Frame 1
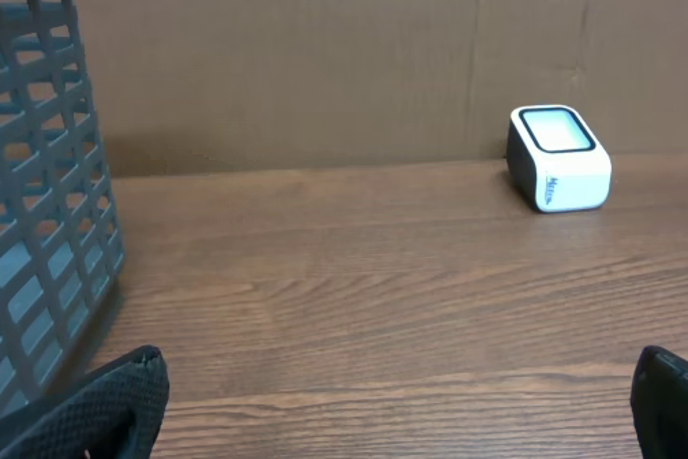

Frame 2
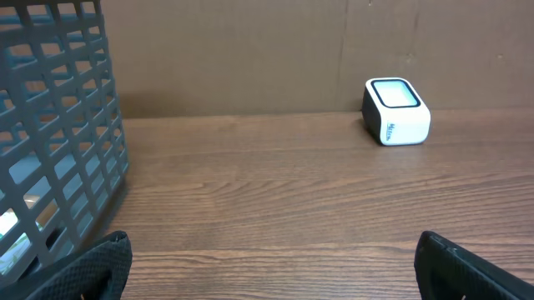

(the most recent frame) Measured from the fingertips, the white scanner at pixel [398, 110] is 44.8 cm away.
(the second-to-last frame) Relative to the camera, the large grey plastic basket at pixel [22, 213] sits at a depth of 22.9 cm.
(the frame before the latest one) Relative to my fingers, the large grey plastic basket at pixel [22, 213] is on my left.
